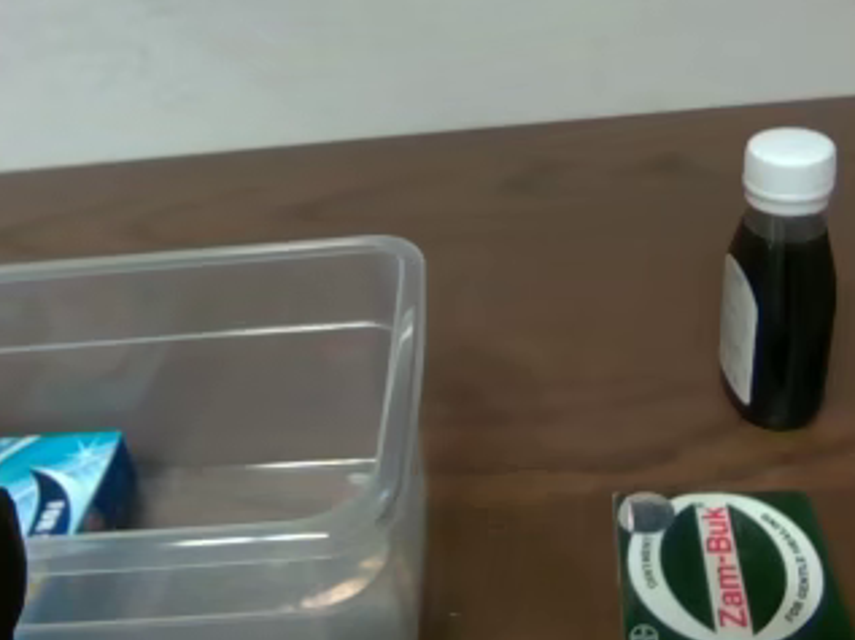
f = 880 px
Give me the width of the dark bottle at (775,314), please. approx. 1.4 inches
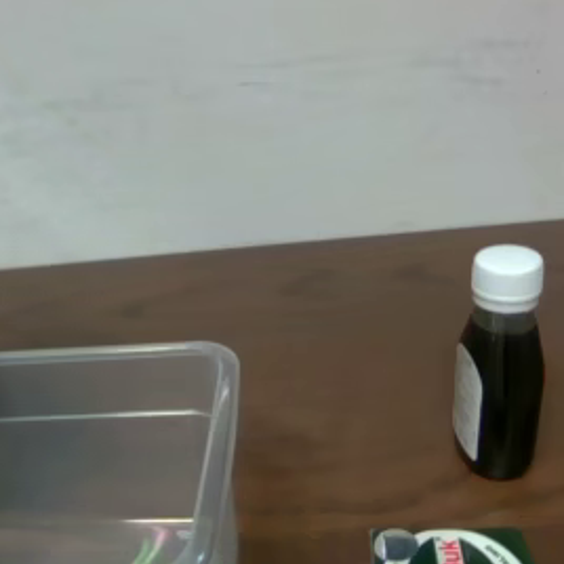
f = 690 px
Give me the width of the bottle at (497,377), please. approx. 1.4 inches
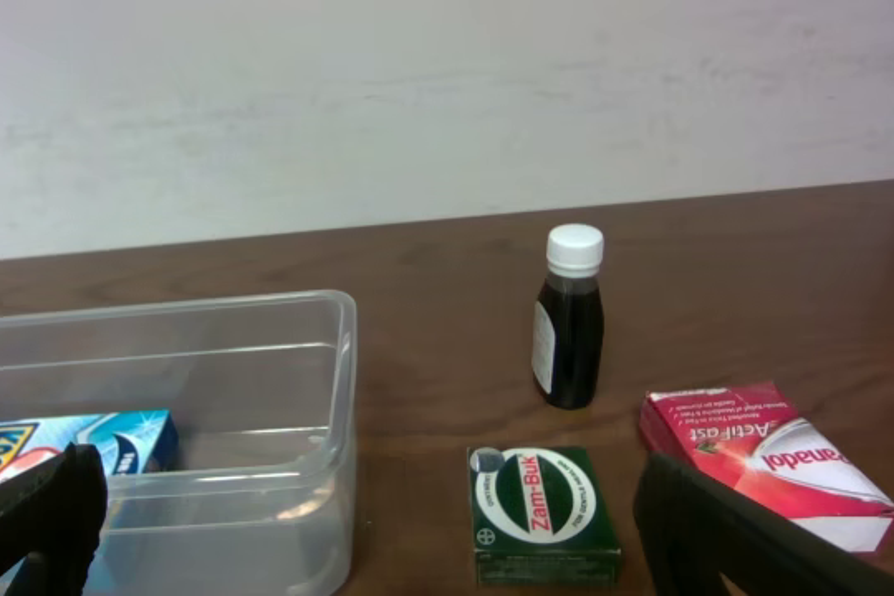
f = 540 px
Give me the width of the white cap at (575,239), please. approx. 1.1 inches
